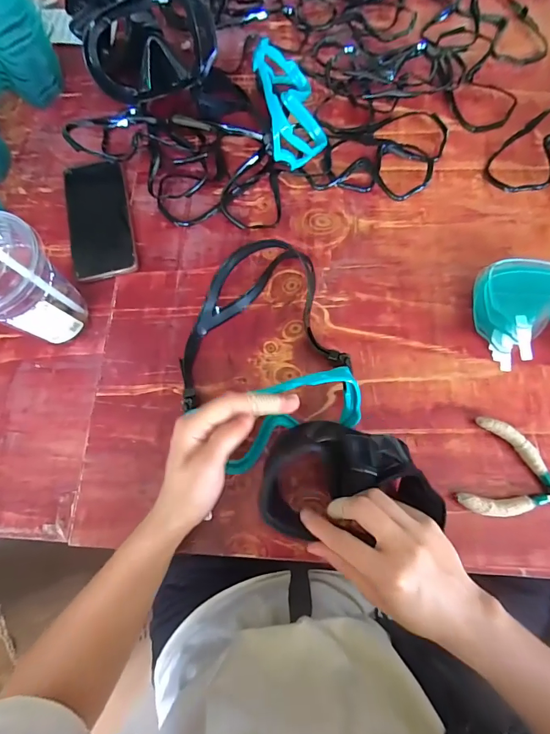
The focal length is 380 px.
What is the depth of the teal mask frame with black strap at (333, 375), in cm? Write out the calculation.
Edges: (277, 238), (351, 428)
True span across the line of sight ≈ 20.7 cm
Apparent span = √((351 − 277)² + (428 − 238)²) = 204 px
Distance = focal length × true span ÷ apparent span = 380 × 20.7 ÷ 204 = 38.6 cm
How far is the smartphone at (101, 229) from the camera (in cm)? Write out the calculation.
Edges: (88, 164), (108, 278)
True span across the line of sight ≈ 14.0 cm
Apparent span = √((108 − 88)² + (278 − 164)²) = 116 px
Distance = focal length × true span ÷ apparent span = 380 × 14.0 ÷ 116 = 45.9 cm
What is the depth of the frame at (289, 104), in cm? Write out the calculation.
Edges: (265, 37), (295, 170)
True span across the line of sight ≈ 16.7 cm
Apparent span = √((295 − 265)² + (170 − 37)²) = 136 px
Distance = focal length × true span ÷ apparent span = 380 × 16.7 ÷ 136 = 46.7 cm
